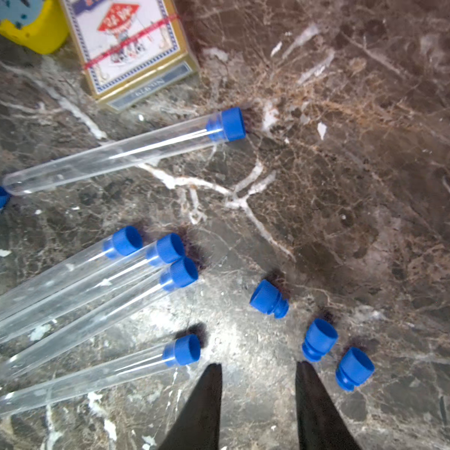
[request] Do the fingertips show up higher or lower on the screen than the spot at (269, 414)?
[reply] higher
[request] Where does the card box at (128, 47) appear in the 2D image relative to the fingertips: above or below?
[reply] above
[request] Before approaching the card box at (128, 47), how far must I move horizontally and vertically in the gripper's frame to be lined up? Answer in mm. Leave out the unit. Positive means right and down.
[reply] [-70, -110]
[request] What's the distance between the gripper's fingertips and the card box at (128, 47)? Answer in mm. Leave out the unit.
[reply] 163
